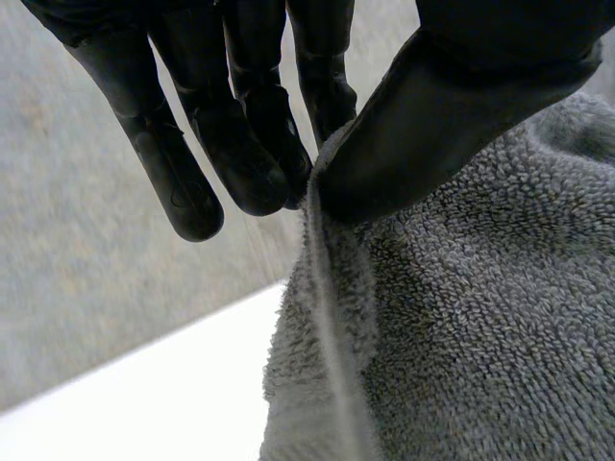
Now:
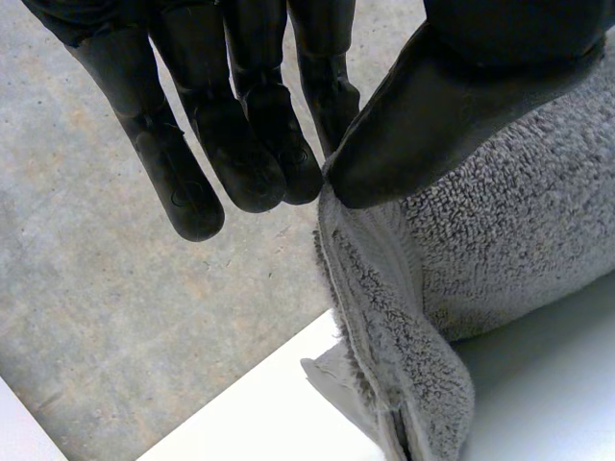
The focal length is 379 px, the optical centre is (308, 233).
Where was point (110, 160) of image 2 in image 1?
[5, 150]
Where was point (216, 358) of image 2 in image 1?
[78, 348]
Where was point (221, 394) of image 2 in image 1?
[75, 380]
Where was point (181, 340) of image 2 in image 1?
[46, 328]
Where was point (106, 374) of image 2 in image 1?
out of view
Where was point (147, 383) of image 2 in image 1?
[3, 361]
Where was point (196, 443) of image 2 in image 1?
[32, 427]
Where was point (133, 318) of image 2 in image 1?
[0, 301]
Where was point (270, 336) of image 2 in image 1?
[134, 337]
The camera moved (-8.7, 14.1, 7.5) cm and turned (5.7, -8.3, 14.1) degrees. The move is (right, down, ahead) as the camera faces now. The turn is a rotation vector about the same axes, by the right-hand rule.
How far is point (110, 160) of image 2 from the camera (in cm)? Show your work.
In image 1: (5, 150)
Lens distortion: small
Corrected for the turn = (5, 150) rotated by (-5.7, 8.3, -14.1) degrees = (82, 256)
Disparity in y = 256 - 160 = 96 px
Pixels from centre = 256 - 233 = 23 px
Depth = (focal length * move down - pixels from centre * move ahead) / disparity = (379 * 14.1 - 23 * 7.5) / 96 = (5343.9 - 172.5) / 96 = 5171.4 / 96 = 53.9 cm
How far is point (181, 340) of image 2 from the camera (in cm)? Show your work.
In image 1: (46, 328)
Lens distortion: small
Corrected for the turn = (46, 328) rotated by (-5.7, 8.3, -14.1) degrees = (145, 412)
Disparity in y = 412 - 340 = 72 px
Pixels from centre = 412 - 233 = 179 px
Depth = (focal length * move down - pixels from centre * move ahead) / disparity = (379 * 14.1 - 179 * 7.5) / 72 = (5343.9 - 1342.5) / 72 = 4001.4 / 72 = 55.6 cm
